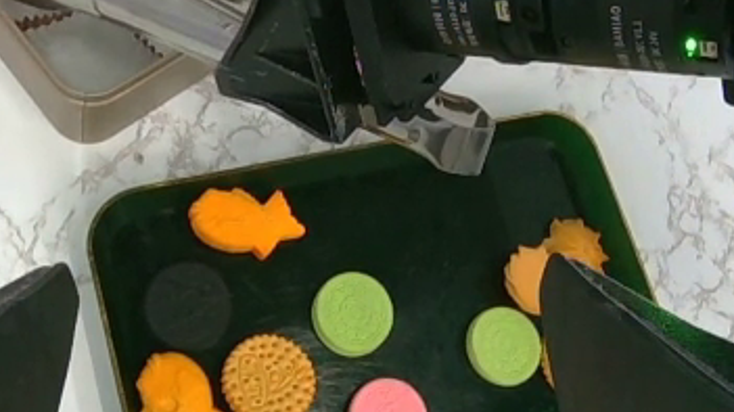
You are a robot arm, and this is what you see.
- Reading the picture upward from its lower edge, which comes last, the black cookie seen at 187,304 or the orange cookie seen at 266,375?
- The black cookie.
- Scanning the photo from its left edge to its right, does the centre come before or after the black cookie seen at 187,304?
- After.
